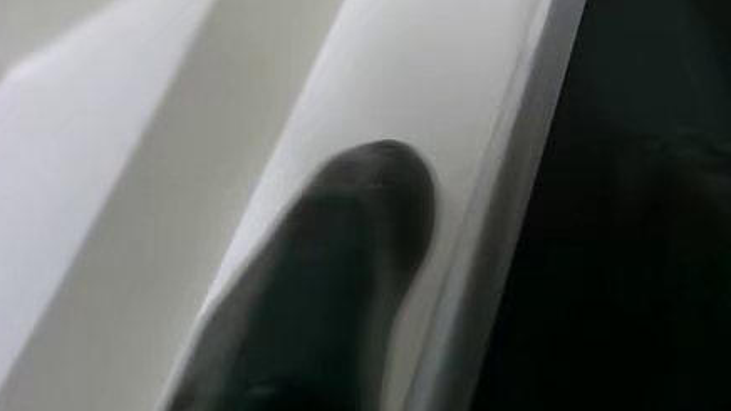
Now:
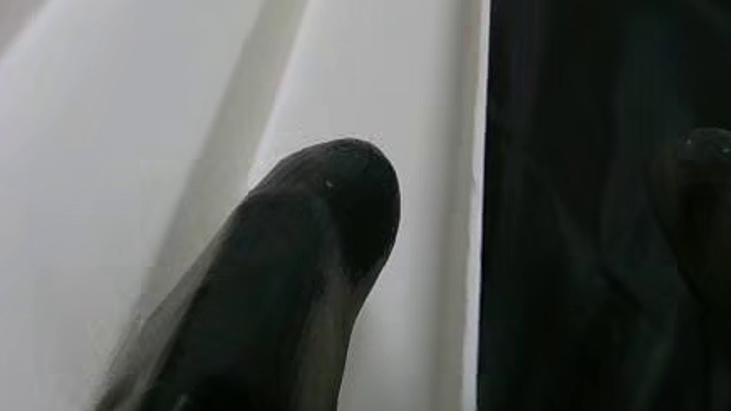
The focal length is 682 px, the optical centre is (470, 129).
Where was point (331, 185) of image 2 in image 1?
on the gripper
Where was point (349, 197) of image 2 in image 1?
on the gripper
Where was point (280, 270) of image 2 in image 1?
on the gripper
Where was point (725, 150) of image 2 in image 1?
on the gripper
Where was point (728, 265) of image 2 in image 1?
on the gripper
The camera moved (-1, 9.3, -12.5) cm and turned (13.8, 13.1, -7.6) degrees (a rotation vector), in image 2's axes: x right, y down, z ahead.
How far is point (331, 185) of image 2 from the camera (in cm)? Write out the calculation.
Same point in image 1: it moves with the camera, so can't triangulate
Estimated depth ~ 8.4 cm
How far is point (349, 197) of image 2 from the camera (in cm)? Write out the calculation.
Same point in image 1: it moves with the camera, so can't triangulate
Estimated depth ~ 8.5 cm
